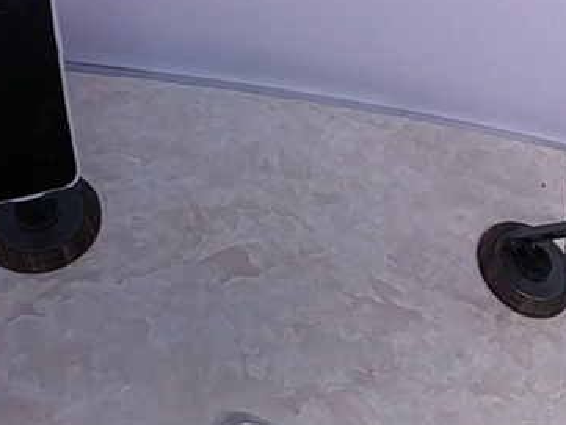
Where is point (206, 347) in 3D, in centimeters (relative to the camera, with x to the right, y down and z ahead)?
(-4.9, 8.6, 34.6)

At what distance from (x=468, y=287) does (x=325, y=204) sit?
0.429 feet

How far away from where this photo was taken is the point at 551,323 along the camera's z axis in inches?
15.88

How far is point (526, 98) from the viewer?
1.787ft

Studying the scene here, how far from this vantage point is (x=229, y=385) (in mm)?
333

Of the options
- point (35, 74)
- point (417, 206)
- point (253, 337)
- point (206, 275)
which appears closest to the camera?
point (35, 74)

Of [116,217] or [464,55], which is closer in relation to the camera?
[116,217]

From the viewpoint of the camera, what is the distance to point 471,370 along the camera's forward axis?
14.41 inches

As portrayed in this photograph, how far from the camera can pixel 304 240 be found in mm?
415

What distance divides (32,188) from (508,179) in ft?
1.359

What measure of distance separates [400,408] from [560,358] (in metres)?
0.147

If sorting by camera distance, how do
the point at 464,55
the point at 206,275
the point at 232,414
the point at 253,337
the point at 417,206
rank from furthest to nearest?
1. the point at 464,55
2. the point at 417,206
3. the point at 206,275
4. the point at 253,337
5. the point at 232,414

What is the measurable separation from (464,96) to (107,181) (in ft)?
1.198

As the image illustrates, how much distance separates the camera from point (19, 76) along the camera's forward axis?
11.17 inches

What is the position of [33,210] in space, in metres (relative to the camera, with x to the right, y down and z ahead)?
(-0.179, -0.001, 0.370)

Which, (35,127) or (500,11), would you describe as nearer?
(35,127)

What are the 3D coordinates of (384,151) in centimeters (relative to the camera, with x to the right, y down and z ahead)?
(9.2, -5.5, 49.4)

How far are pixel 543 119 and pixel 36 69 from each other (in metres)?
0.513

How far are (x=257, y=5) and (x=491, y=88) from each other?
0.829 ft

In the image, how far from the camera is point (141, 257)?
38.0cm

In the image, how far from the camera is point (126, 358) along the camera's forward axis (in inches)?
13.03

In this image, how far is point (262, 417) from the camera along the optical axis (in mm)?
323

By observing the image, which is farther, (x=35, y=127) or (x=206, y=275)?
(x=206, y=275)
